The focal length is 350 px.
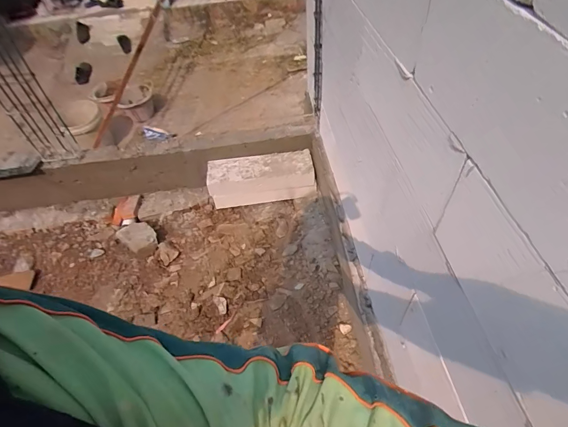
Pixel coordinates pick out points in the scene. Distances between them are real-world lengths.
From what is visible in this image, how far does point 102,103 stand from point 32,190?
68.6 cm

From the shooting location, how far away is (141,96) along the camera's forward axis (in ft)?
6.791

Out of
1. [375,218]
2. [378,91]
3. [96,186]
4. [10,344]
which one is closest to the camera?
[10,344]

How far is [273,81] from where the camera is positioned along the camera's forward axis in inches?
109.31

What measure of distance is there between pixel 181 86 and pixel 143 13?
0.474m

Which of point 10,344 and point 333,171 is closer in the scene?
point 10,344

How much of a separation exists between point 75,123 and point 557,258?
2132mm

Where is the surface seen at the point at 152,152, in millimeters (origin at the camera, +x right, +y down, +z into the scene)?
(-629, -293, 1678)

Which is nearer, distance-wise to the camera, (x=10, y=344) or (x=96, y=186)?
(x=10, y=344)

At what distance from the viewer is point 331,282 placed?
1601 millimetres

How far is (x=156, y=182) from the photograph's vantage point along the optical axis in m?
1.836

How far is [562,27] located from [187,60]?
2523 millimetres

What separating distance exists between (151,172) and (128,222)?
0.280 meters

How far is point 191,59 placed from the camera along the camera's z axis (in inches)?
98.44

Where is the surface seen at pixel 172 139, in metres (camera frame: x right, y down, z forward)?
(-0.571, -0.377, 1.792)

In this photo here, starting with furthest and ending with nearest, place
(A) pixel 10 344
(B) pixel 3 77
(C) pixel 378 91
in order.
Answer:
(B) pixel 3 77
(C) pixel 378 91
(A) pixel 10 344

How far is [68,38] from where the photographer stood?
211.1 cm

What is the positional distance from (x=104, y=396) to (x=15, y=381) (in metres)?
0.041

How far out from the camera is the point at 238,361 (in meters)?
0.254

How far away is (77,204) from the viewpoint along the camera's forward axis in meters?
1.809

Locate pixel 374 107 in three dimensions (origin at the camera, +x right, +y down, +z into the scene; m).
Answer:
(0.267, -0.311, 1.032)

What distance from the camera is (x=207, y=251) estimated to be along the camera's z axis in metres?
1.755
